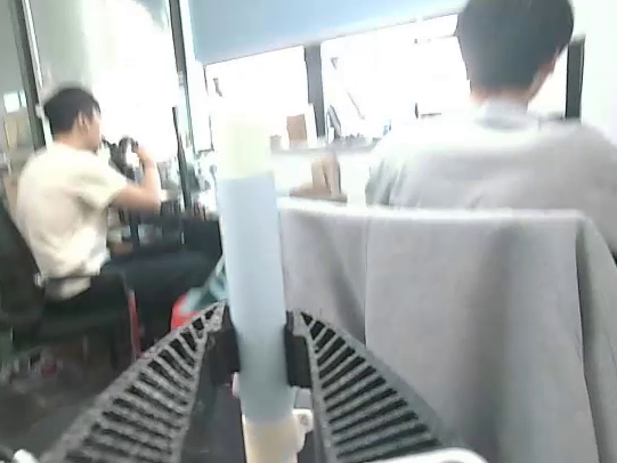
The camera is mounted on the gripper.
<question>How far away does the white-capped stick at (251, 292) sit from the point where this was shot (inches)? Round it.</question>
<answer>5 inches</answer>
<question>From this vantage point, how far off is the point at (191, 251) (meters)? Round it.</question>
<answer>2.45 meters</answer>
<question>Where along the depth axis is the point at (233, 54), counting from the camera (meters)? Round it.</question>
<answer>3.24 meters</answer>
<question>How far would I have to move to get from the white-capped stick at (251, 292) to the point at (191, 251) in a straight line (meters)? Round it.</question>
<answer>2.39 meters</answer>
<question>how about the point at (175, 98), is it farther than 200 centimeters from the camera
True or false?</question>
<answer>True</answer>
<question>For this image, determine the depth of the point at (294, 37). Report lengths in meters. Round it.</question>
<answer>2.98 meters</answer>
